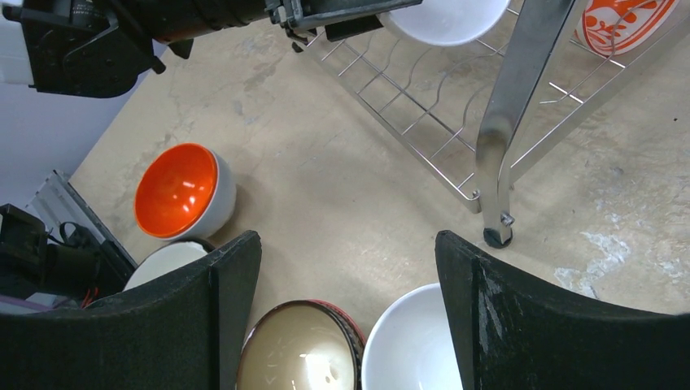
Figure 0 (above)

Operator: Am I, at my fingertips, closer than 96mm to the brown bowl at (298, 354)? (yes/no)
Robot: no
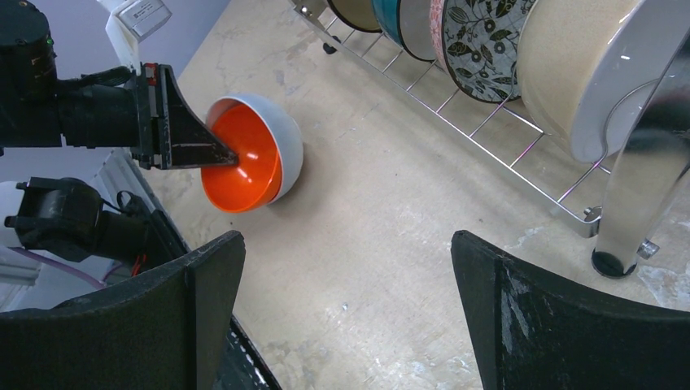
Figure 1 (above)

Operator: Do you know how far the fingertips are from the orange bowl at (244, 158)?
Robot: 287mm
